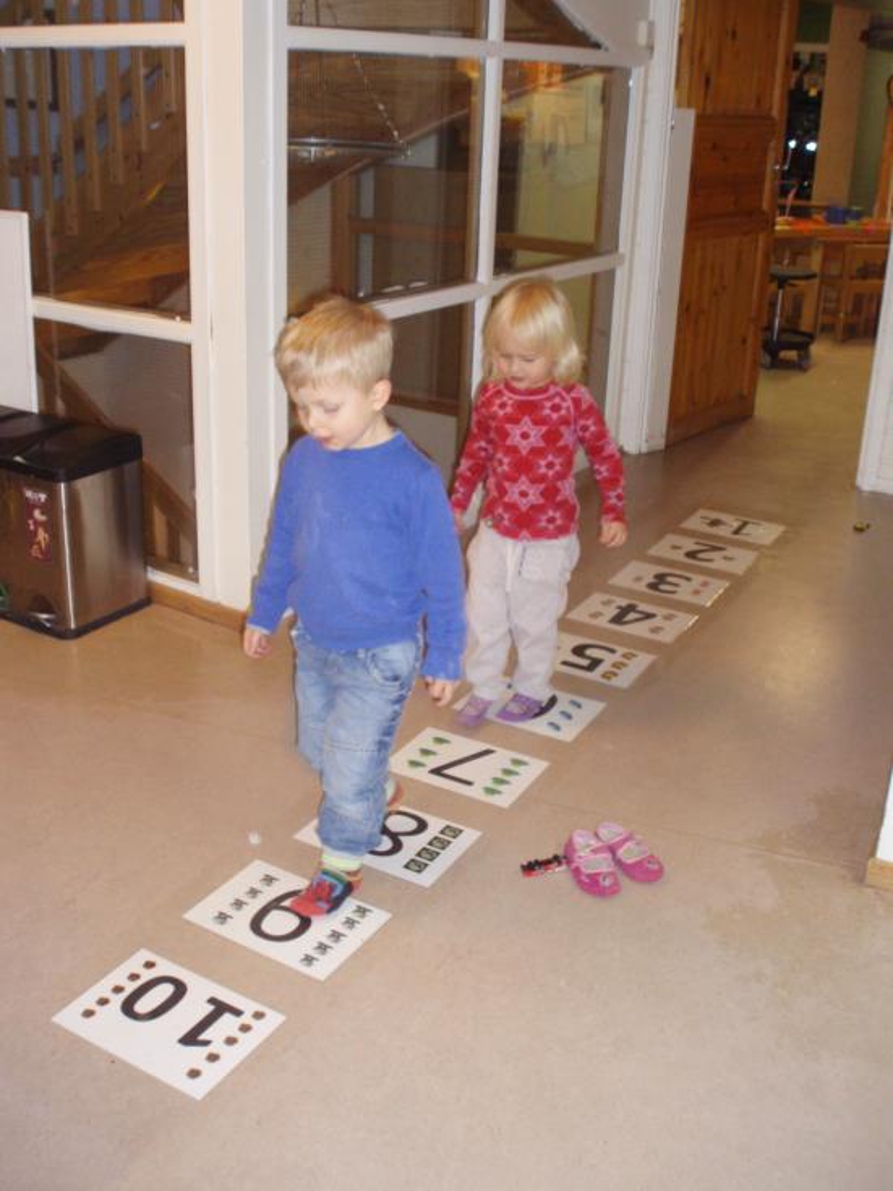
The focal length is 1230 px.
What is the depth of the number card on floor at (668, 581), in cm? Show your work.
Edges: (618, 571), (720, 597)
Actual size ≈ 34.5 cm
Apparent size = √((720 - 618)² + (597 - 571)²) = 105 px
Depth = focal length · actual size / apparent size = 1230 · 34.5 / 105 = 404.1 cm
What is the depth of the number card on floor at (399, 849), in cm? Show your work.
Edges: (296, 839), (479, 832)
Actual size ≈ 38.4 cm
Apparent size = √((479 - 296)² + (839 - 832)²) = 183 px
Depth = focal length · actual size / apparent size = 1230 · 38.4 / 183 = 258.1 cm
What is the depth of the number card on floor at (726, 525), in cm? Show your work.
Edges: (686, 519), (779, 538)
Actual size ≈ 35.6 cm
Apparent size = √((779 - 686)² + (538 - 519)²) = 95 px
Depth = focal length · actual size / apparent size = 1230 · 35.6 / 95 = 460.9 cm
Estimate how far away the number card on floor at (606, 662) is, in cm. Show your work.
Edges: (558, 640), (651, 664)
Actual size ≈ 27.1 cm
Apparent size = √((651 - 558)² + (664 - 640)²) = 96 px
Depth = focal length · actual size / apparent size = 1230 · 27.1 / 96 = 347.2 cm
